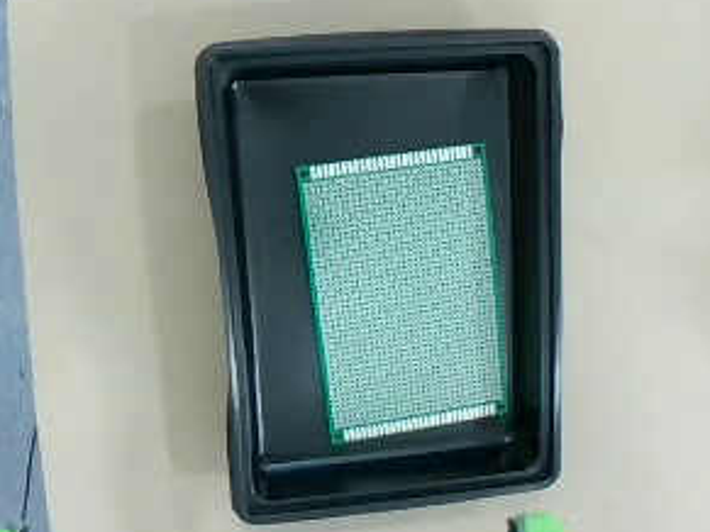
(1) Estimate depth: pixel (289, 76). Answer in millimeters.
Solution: 338 mm.
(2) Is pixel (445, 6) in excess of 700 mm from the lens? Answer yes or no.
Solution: No.
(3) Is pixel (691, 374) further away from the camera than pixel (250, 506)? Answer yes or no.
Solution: Yes.
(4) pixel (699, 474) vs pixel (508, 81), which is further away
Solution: Pixel (699, 474).
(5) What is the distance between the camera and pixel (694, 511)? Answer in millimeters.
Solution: 419 mm.
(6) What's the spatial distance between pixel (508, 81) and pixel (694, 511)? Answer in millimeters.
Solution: 240 mm.
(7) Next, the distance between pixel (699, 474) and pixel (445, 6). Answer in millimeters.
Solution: 260 mm.
